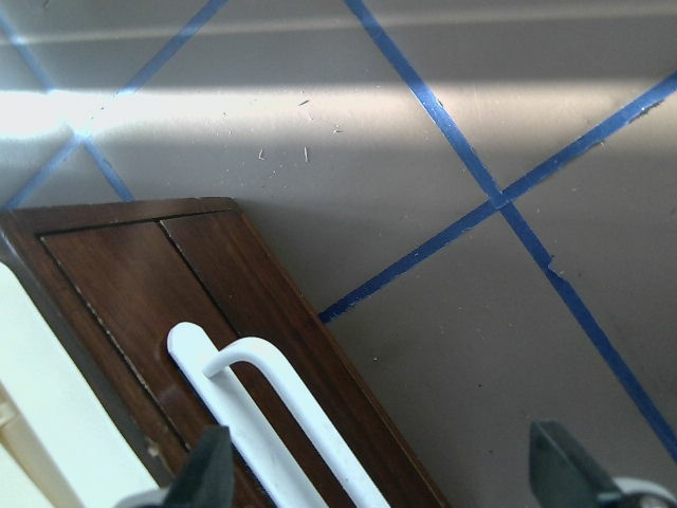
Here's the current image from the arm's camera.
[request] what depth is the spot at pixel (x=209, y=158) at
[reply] 15.2 inches
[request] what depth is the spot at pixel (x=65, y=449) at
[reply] 6.4 inches
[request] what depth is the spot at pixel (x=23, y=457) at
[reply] 6.4 inches
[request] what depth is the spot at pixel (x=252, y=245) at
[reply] 14.1 inches
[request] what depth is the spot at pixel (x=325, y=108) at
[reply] 14.1 inches
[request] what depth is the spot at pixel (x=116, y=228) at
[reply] 9.5 inches
